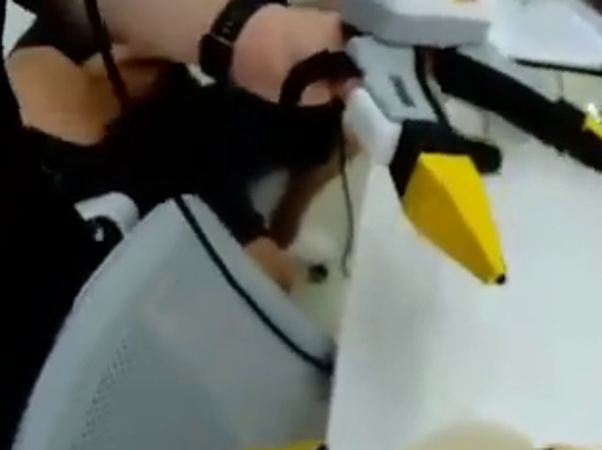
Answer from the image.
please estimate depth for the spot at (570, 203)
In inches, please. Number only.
15.0
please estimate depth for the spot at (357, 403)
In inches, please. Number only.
10.8
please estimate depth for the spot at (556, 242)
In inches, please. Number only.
13.6
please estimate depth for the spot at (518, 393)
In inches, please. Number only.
9.7
